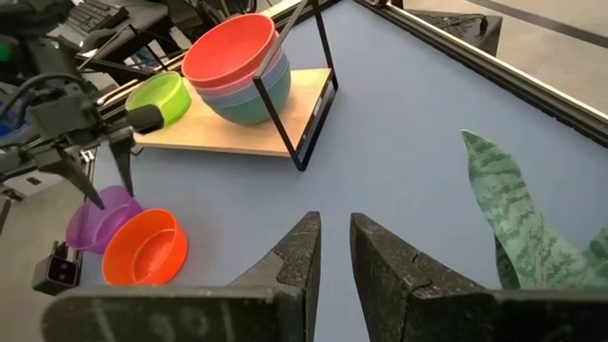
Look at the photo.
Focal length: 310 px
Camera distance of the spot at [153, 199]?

Approximately 54.4cm.

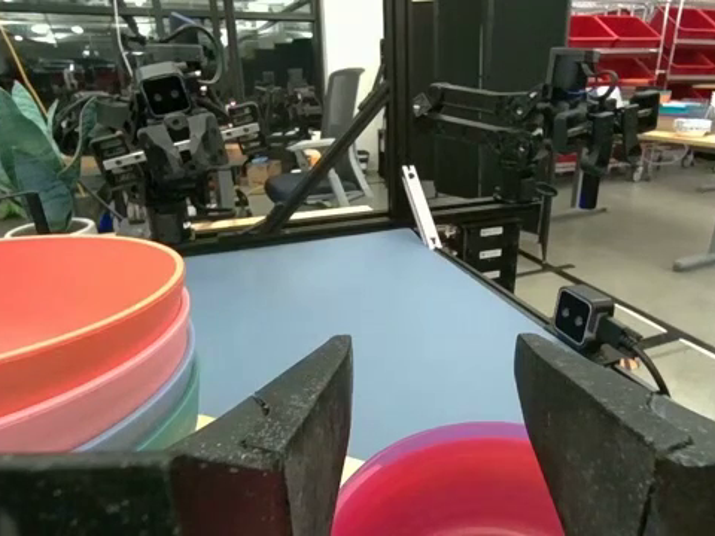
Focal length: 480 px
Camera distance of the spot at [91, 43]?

Approximately 366.0cm.

